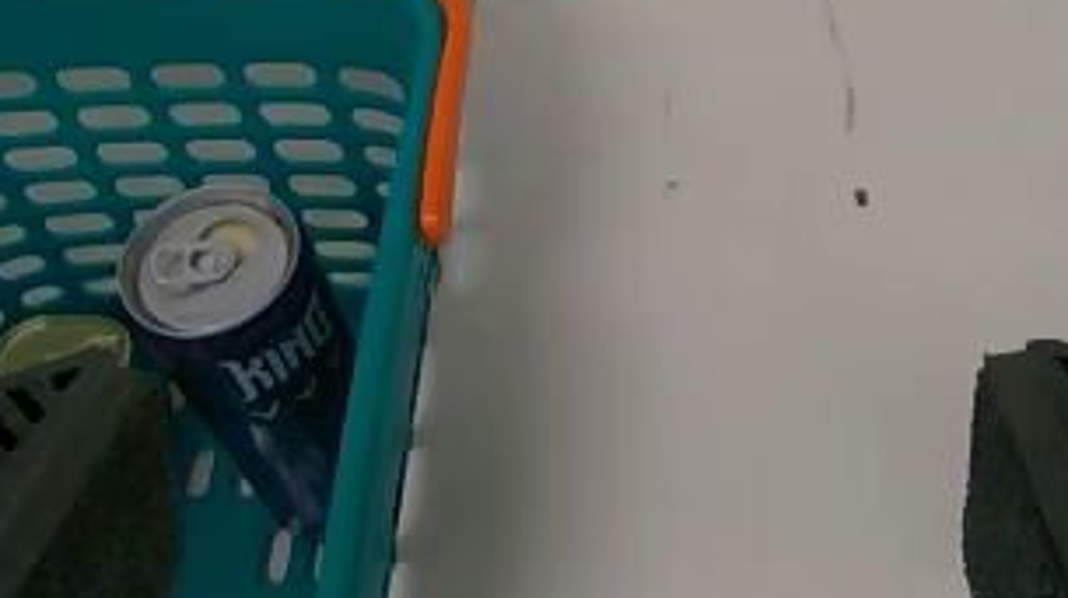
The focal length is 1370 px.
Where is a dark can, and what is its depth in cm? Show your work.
Position in the image: (229, 302)
Opposite edges: (193, 401), (331, 299)
Apparent size = sqrt((331 - 193)^2 + (401 - 299)^2) = 172 px
Real size ≈ 5.2 cm
Depth = focal length * real size / apparent size = 1370 * 5.2 / 172 = 41.4 cm
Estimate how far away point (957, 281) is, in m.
0.400
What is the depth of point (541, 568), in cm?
36.0
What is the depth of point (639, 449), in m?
0.377
